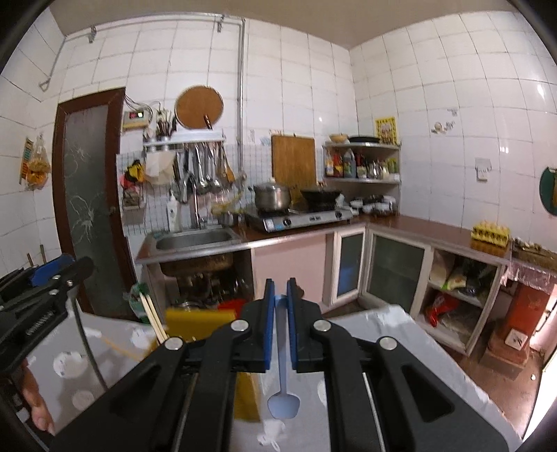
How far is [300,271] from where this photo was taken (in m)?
1.405

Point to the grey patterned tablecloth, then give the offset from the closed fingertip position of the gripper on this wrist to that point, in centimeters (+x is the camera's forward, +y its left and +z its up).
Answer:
[426,353], offset (18.3, -30.8, -22.8)

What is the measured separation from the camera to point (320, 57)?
1.714 meters

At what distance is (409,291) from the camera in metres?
1.243

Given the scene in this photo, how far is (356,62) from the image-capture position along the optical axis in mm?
1824

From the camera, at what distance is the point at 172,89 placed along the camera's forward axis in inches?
47.78

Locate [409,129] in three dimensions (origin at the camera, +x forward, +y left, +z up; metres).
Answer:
(1.550, -1.198, 0.907)

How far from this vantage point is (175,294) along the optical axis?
1524 millimetres

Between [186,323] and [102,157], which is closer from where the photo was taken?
[186,323]

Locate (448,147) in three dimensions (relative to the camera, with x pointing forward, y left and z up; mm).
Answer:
(1259, -1385, 662)

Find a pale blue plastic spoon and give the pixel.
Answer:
(283, 405)

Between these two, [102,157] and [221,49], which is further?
[221,49]

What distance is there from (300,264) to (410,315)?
0.896m

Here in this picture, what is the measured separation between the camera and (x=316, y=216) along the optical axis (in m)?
1.394

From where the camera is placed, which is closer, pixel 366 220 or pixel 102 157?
pixel 102 157

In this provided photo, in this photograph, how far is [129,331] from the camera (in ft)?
1.292

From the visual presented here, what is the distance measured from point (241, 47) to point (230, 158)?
1.045 m

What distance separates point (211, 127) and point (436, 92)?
6.285ft

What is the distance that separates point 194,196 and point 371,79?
84.27 inches
